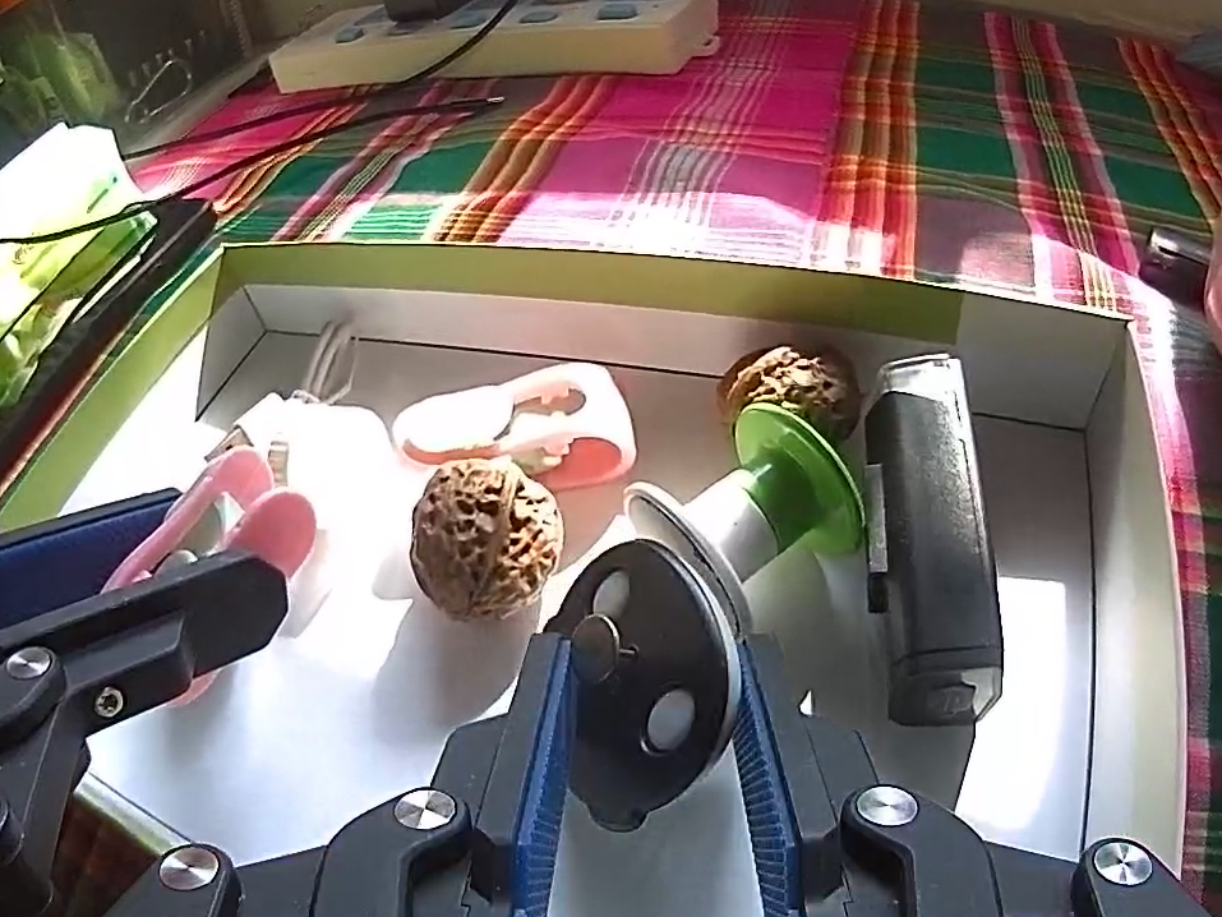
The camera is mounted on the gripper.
**If the photo were a map with north at the top, would the disc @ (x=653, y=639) be north of the pink clip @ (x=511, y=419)?**
no

**Ranked by vertical place in the image, with rank 1 nearest the top edge, which of the pink clip or the disc has the higher-numbered rank?**
the disc

